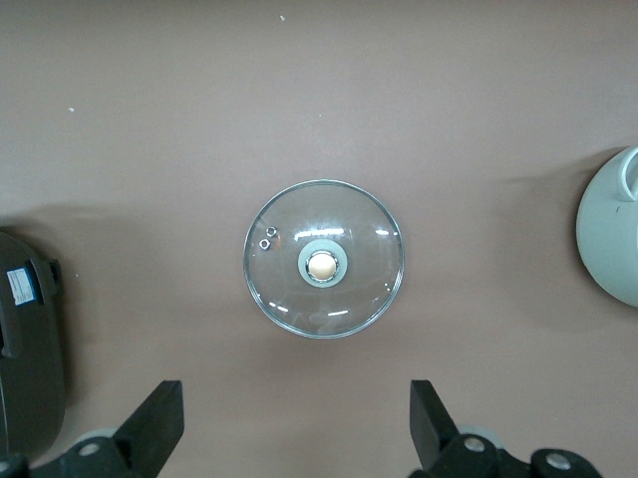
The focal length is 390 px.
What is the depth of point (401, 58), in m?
0.552
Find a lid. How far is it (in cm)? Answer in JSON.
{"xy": [324, 246], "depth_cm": 56.4}
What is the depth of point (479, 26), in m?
0.547
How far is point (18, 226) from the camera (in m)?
0.575
